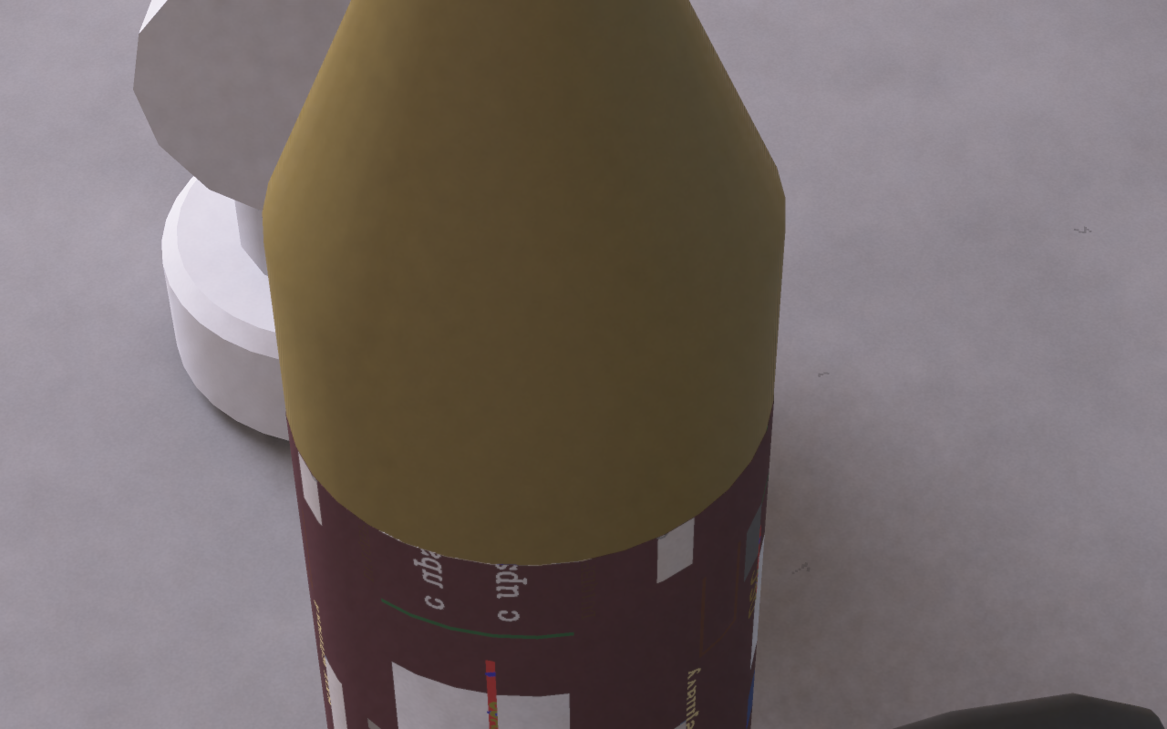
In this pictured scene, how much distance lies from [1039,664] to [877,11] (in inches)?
9.10

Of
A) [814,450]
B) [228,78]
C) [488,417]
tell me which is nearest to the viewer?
[488,417]

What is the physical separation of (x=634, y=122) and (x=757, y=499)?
8.3 centimetres

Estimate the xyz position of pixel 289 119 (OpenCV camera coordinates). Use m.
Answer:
(-0.061, -0.051, 0.514)

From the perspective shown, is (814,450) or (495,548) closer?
(495,548)

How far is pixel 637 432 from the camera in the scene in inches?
13.52

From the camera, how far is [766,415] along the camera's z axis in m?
0.373

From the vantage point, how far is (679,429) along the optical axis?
1.142 ft

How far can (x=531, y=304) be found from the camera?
0.328 metres

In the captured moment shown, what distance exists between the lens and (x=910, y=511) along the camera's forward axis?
56.4 cm

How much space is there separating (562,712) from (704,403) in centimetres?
6.4

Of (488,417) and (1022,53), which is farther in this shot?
(1022,53)

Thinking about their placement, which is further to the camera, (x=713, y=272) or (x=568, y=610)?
(x=568, y=610)

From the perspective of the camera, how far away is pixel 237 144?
20.49 inches

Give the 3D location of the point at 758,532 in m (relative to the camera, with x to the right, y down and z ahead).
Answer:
(0.028, 0.027, 0.392)

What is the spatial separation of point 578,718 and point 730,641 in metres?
0.030

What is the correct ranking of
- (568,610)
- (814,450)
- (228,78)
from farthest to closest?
(814,450) → (228,78) → (568,610)

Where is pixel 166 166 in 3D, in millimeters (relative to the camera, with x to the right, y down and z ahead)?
(-110, -52, 650)

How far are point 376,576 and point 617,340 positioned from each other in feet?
0.209

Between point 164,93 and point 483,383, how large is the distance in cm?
20.3

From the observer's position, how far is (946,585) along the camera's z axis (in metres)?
0.548

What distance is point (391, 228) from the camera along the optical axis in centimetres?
32.9

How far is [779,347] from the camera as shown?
0.601 m
